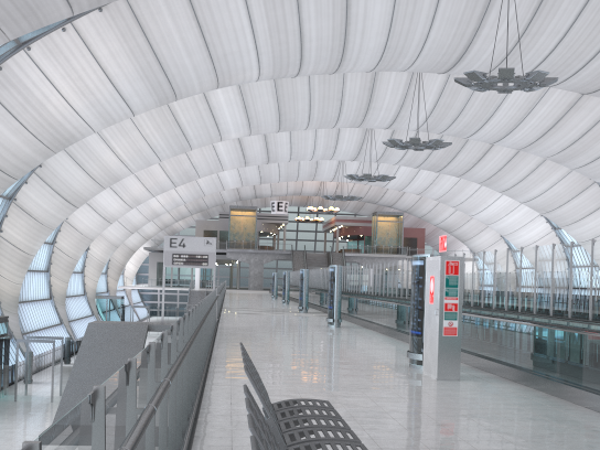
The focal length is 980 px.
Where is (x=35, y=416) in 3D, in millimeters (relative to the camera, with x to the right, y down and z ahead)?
(-11652, 8455, 43195)

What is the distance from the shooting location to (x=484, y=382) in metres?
14.0

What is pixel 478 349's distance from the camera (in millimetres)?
16772

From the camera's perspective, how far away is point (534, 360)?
538 inches

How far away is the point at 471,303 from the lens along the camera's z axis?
919 inches

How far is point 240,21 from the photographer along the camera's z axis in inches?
1621

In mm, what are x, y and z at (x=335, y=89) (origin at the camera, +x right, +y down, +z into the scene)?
(2196, -8191, 59903)

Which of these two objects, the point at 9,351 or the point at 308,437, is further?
the point at 9,351

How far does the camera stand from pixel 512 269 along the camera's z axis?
66.2ft

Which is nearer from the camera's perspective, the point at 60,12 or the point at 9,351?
the point at 60,12

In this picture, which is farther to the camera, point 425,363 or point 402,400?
point 425,363

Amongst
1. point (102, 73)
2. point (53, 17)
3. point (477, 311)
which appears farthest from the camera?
point (102, 73)

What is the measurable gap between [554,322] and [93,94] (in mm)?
29990

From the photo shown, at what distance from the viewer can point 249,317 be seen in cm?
3545

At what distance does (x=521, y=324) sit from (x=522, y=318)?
166 inches

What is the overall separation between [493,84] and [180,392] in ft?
108

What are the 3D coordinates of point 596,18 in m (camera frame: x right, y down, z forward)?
(12.66, -8.83, 41.90)

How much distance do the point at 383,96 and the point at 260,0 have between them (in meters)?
21.7

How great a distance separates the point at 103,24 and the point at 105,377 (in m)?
19.1

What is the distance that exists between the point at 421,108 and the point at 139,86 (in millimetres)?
23886

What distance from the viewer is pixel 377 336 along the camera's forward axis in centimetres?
2499

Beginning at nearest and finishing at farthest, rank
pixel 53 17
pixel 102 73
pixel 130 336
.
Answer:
pixel 130 336 → pixel 53 17 → pixel 102 73

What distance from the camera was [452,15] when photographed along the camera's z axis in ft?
138
